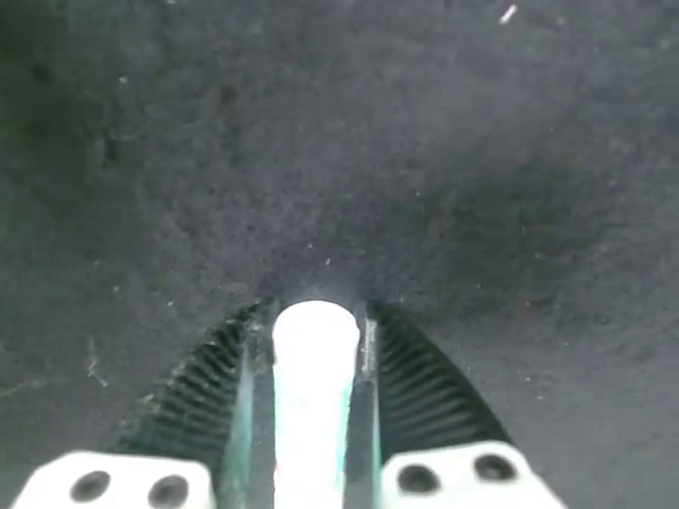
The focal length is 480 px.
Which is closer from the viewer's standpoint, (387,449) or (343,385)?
(387,449)

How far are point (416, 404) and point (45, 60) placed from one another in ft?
0.338

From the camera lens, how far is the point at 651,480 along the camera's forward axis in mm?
165

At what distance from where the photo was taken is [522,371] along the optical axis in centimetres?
14.1

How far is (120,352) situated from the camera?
0.148 metres

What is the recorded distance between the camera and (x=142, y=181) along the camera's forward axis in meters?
0.115

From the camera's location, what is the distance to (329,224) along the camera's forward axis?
118 millimetres

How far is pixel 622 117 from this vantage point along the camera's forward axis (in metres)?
0.099

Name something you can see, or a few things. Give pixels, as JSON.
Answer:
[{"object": "pen", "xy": [313, 393]}]

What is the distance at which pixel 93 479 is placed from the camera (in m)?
0.077

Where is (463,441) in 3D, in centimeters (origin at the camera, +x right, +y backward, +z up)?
(2.3, -8.5, -3.4)

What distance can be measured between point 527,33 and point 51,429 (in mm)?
190

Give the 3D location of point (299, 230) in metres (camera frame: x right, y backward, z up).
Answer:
(-0.008, -0.120, 0.004)

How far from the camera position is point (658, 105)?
0.320 ft

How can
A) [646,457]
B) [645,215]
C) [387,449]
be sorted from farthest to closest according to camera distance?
1. [646,457]
2. [645,215]
3. [387,449]

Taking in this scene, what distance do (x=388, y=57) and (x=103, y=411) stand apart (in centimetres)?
14.6

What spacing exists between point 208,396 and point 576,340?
0.099 metres

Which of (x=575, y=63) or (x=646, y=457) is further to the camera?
(x=646, y=457)
